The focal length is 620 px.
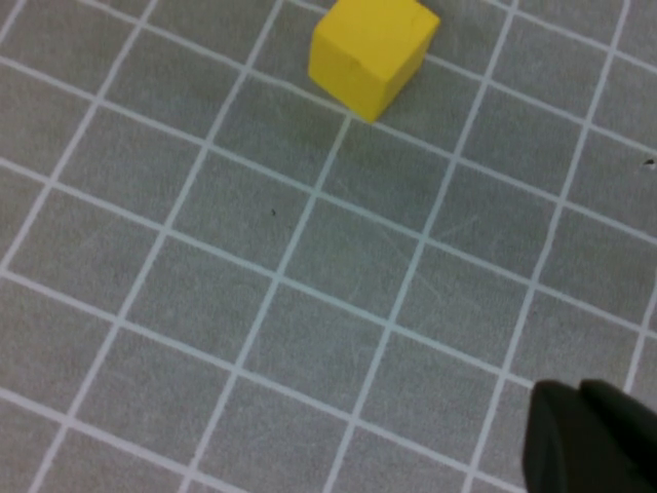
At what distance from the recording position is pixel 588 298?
0.850 feet

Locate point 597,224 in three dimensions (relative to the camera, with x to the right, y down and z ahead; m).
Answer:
(0.116, -0.016, 0.267)

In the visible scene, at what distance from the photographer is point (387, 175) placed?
0.262 m

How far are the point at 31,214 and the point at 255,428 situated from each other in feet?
0.395

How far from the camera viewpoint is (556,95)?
0.919 feet

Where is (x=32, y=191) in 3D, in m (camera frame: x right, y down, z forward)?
(-0.115, -0.027, 0.247)

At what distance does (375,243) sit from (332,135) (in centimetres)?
5.1

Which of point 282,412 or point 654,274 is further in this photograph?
point 654,274

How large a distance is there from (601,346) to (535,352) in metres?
0.028

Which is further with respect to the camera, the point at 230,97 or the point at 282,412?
the point at 230,97

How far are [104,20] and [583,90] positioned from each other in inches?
8.34

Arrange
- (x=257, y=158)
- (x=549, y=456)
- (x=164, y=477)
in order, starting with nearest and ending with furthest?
1. (x=549, y=456)
2. (x=164, y=477)
3. (x=257, y=158)

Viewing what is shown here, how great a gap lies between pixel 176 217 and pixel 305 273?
0.185 ft

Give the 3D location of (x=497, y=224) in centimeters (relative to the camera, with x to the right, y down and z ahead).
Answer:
(7.2, -1.5, 26.2)

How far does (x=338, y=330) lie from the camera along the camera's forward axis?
0.246m

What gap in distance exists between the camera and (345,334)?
0.806 feet

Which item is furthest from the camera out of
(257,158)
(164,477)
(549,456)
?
(257,158)

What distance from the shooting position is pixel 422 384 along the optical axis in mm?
244

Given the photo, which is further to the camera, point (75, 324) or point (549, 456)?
point (75, 324)

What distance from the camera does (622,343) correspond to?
25.6cm

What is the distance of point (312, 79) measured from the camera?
26.8 cm

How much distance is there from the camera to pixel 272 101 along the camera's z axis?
26.5 cm

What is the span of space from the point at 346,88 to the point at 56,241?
13.0 cm
